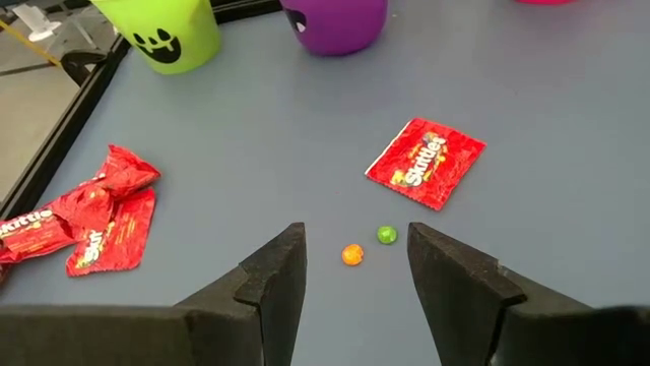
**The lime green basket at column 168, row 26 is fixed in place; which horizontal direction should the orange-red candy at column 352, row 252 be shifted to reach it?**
left

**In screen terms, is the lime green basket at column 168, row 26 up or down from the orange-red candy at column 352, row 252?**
up

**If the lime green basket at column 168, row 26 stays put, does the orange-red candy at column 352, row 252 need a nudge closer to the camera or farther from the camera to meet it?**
farther

